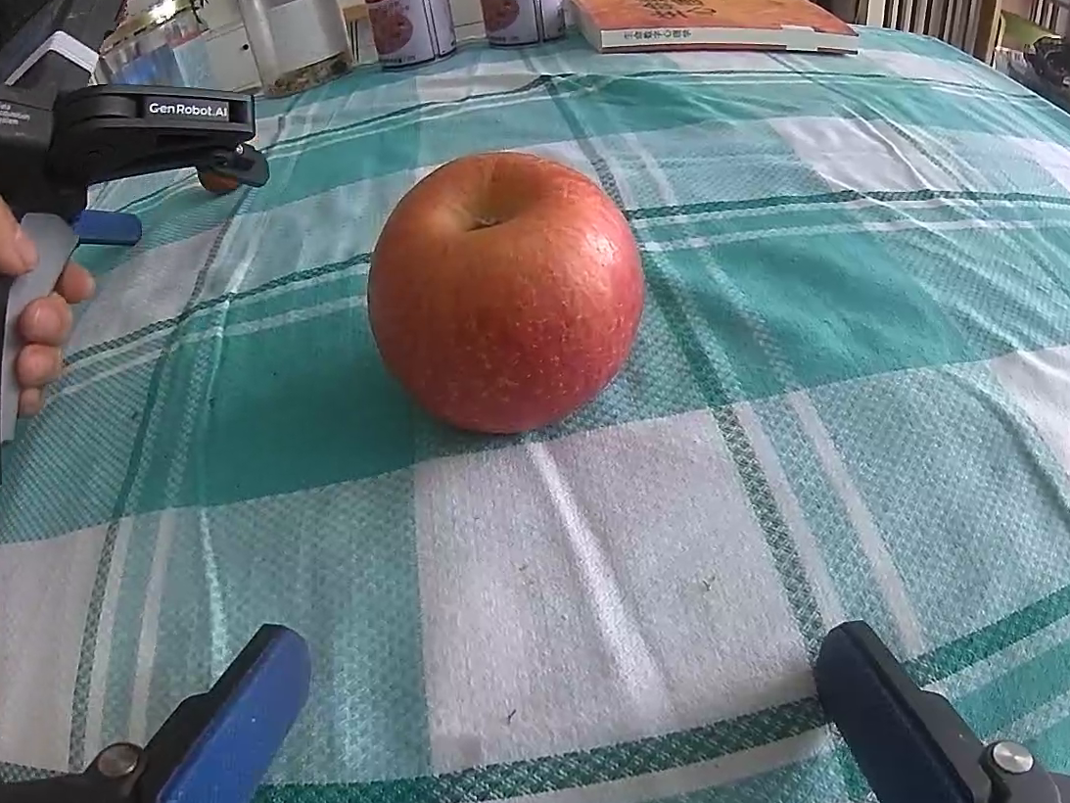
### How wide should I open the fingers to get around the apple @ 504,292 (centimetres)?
6.4cm

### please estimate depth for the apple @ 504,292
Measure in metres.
0.116m

